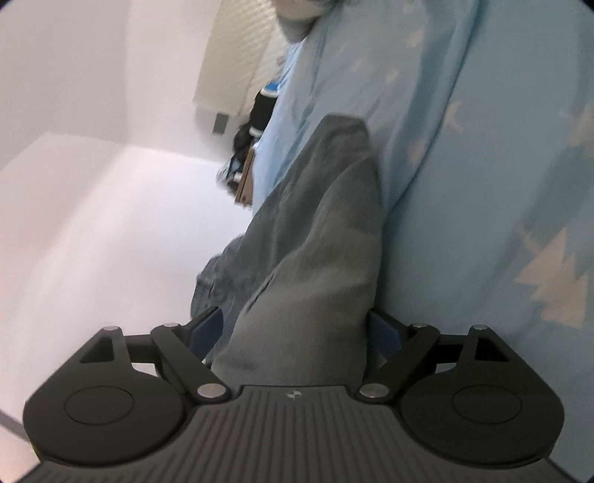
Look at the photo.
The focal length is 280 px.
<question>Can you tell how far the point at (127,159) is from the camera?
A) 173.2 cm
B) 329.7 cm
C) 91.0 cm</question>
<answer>A</answer>
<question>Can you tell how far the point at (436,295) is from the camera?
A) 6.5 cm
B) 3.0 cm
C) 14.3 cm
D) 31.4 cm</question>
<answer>C</answer>
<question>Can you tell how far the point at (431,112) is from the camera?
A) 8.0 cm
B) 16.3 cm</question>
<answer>B</answer>
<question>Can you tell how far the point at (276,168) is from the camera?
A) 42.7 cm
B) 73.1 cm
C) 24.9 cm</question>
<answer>B</answer>
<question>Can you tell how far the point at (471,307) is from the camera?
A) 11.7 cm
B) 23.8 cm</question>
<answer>A</answer>
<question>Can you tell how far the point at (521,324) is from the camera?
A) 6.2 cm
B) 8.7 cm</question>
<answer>B</answer>
